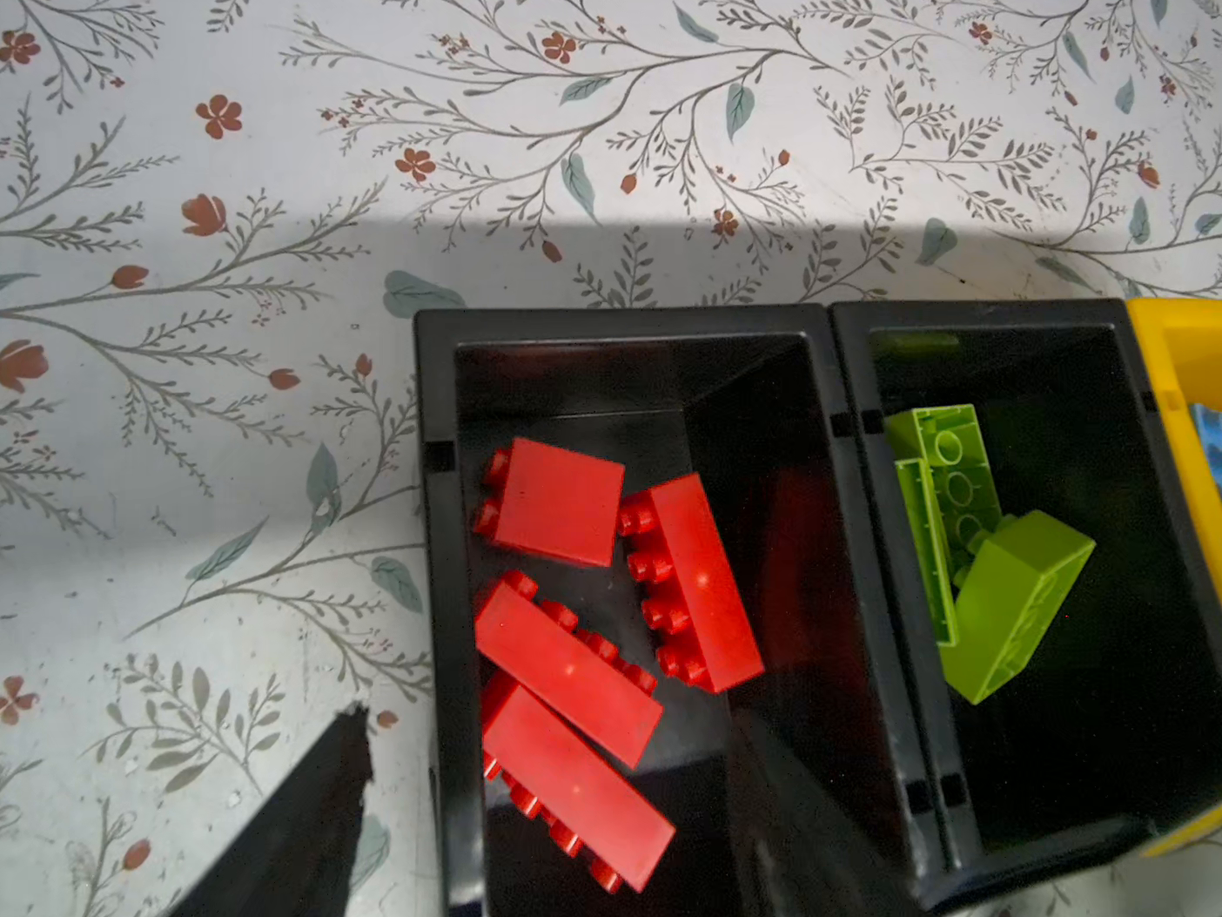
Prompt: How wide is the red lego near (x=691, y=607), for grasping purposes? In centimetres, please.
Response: About 3 centimetres, judging by the image.

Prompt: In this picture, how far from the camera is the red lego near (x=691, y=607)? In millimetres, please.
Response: I'd estimate 189 millimetres.

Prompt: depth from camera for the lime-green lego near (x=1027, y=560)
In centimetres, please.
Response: About 19 centimetres.

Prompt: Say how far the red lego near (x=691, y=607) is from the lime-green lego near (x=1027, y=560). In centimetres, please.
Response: The distance is about 11 centimetres.

